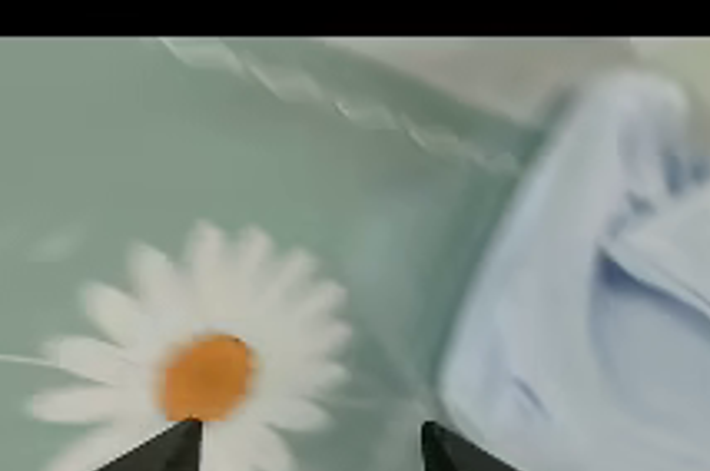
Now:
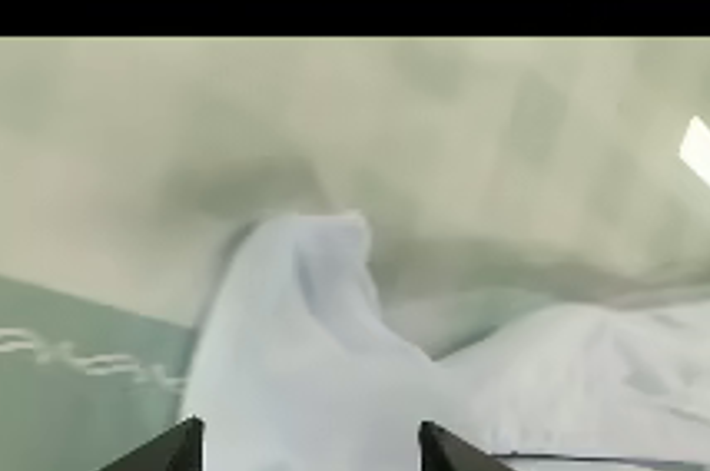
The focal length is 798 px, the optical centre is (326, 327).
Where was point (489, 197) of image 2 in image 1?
out of view
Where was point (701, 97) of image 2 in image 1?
out of view
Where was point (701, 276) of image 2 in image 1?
out of view
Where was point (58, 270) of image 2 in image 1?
out of view
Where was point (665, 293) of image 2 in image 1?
out of view
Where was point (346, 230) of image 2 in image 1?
out of view
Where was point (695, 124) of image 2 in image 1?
out of view
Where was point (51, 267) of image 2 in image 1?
out of view
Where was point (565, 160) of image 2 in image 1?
out of view
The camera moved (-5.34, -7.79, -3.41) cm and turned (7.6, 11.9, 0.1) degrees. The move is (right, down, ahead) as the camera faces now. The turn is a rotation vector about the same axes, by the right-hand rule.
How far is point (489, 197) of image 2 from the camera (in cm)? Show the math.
In image 1: out of view, so can't triangulate
Depth by eye ≈ 36.8 cm
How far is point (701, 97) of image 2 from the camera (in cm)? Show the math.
In image 1: out of view, so can't triangulate
Depth by eye ≈ 47.5 cm
